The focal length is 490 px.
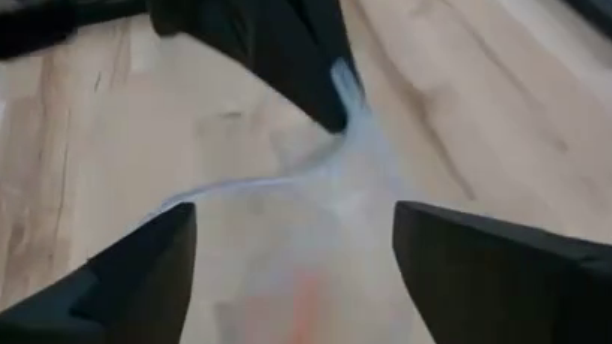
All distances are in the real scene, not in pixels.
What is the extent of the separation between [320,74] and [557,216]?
9.92 inches

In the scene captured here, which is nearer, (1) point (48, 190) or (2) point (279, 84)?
(2) point (279, 84)

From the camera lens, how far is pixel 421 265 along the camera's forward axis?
10.0 cm

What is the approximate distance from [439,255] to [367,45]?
370mm

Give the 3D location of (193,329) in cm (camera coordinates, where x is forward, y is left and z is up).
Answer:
(28.0, 6.5, -9.1)

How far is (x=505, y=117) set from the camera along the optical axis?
38.1 centimetres

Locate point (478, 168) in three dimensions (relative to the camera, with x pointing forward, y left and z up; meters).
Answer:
(0.351, -0.117, 0.003)

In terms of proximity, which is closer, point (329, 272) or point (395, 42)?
point (329, 272)

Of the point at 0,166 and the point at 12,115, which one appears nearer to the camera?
the point at 0,166

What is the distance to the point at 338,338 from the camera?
10.94 inches

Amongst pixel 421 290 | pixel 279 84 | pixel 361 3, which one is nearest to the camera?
pixel 421 290

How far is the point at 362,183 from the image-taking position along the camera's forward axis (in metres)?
0.344

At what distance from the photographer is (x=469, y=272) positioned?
0.085m

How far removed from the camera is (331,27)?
13.4cm

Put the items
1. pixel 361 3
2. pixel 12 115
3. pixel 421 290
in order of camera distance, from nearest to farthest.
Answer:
1. pixel 421 290
2. pixel 12 115
3. pixel 361 3

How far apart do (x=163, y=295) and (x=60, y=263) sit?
26.9cm

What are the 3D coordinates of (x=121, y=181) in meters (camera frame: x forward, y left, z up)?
(0.347, 0.137, -0.007)

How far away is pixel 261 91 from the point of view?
403mm

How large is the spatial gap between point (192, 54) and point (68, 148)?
0.467 feet

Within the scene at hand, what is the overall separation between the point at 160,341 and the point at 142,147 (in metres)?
0.310

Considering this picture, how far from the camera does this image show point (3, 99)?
406 millimetres

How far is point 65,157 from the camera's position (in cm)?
36.2

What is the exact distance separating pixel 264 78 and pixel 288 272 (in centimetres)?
17.8
